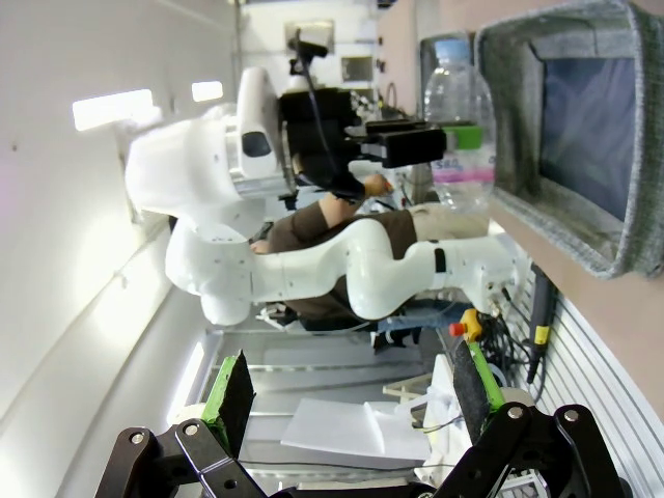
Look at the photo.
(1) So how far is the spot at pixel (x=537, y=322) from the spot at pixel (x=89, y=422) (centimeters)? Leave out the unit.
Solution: 224.3
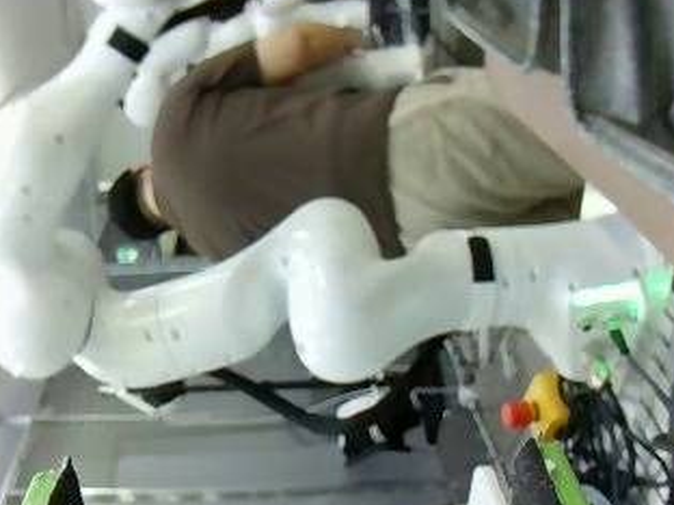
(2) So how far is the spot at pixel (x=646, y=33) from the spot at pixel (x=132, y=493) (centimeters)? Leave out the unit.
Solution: 378.0
